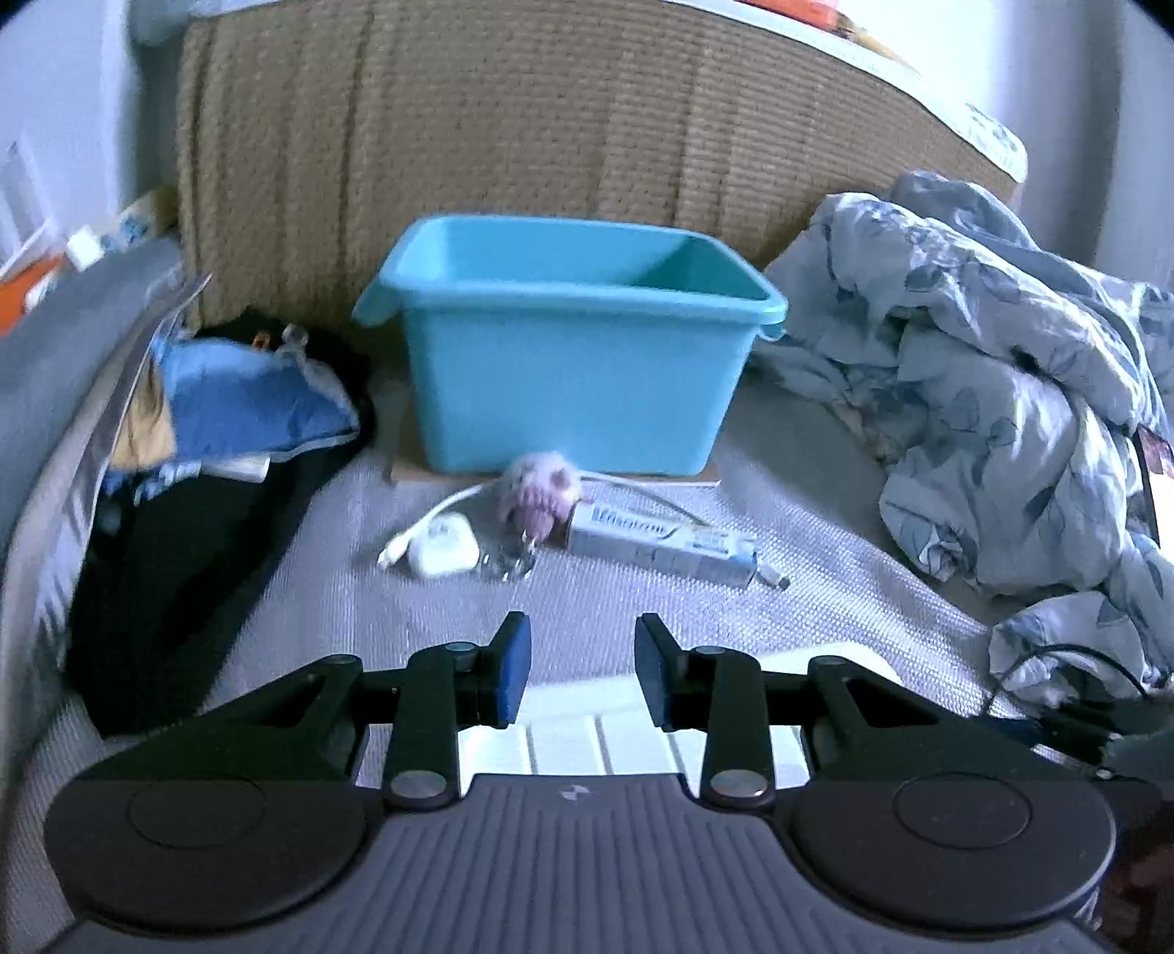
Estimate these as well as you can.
**Can u tell how long the toothpaste box is
Roughly is fine. Tell me briefly.**
About 5 inches, I think.

**Give the depth of the woven headboard relative to the camera. Roughly is fine. Tell me briefly.**
About 16 inches.

**Would a 2 inches slot accommodate the toothpaste box widthwise?**
yes

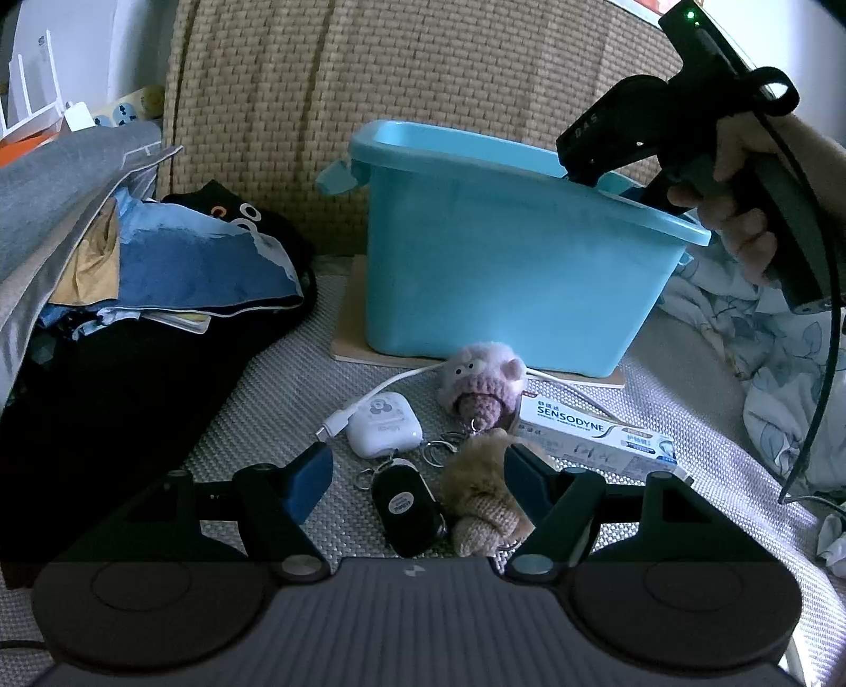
**Give the depth of the Sensodyne toothpaste box relative to the camera. Roughly is fine. Tell me briefly.**
About 9 inches.

